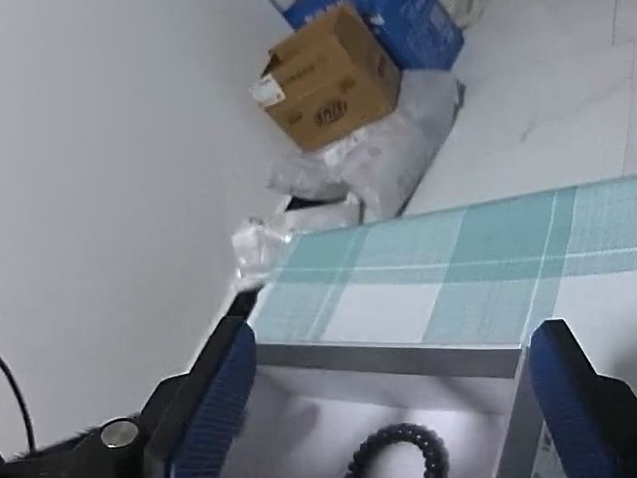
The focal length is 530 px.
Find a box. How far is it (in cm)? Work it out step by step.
Pixel: (330, 79)
Opposite edges: (275, 120), (380, 45)
Apparent span = sqrt((380 - 275)^2 + (120 - 45)^2) = 129 px
Actual span: about 28.5 cm
Depth = focal length * actual span / apparent span = 530 * 28.5 / 129 = 117.1 cm
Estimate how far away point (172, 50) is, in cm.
105.6
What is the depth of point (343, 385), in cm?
23.3
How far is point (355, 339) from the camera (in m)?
0.289
